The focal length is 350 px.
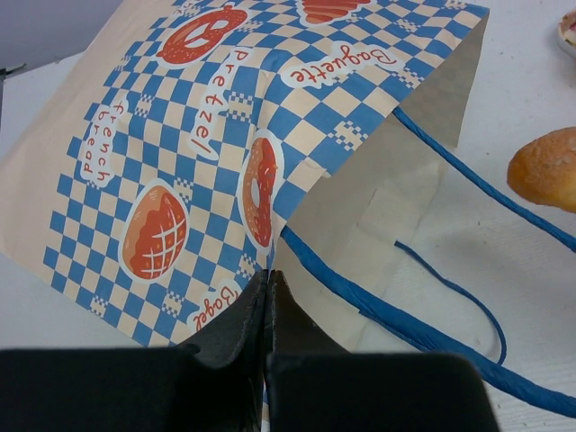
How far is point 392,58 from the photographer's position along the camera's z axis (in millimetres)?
169

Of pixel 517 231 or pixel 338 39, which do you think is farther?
pixel 517 231

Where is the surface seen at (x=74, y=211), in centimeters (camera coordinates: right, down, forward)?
(-13.4, -0.4, 21.3)

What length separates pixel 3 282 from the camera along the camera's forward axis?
0.412 meters

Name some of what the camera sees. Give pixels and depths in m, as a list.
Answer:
- white table (531, 271): 0.306 m
- paper bag (207, 152): 0.175 m

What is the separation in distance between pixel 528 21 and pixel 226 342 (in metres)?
0.475

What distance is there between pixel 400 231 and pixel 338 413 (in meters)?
0.319

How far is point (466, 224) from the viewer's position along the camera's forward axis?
0.327 meters

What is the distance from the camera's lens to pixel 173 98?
0.184m

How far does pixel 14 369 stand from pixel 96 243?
198 mm

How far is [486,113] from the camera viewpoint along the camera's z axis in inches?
14.09

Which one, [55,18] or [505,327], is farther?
[55,18]

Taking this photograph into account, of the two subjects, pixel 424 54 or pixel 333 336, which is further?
pixel 333 336

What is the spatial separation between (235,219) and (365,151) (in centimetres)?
21.3

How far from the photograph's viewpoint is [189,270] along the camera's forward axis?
18.2cm

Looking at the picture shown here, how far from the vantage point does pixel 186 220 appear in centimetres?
18.3

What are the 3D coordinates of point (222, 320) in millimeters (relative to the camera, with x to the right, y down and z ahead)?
(-19, 27, 92)

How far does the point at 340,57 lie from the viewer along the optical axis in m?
0.167
